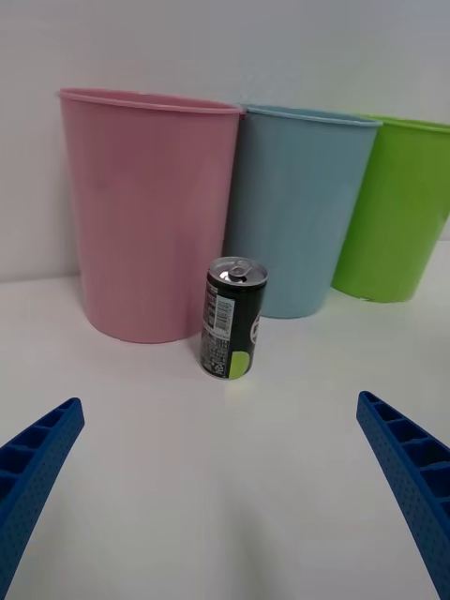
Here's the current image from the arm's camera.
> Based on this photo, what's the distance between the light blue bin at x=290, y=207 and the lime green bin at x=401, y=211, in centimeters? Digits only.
16.5
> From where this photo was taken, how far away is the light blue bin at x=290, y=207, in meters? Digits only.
0.379
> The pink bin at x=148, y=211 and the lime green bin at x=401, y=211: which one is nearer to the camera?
pink bin
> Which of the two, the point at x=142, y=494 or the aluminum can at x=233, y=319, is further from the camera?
aluminum can at x=233, y=319
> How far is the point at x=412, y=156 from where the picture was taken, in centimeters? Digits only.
41.5
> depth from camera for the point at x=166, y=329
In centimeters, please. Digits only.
38.1
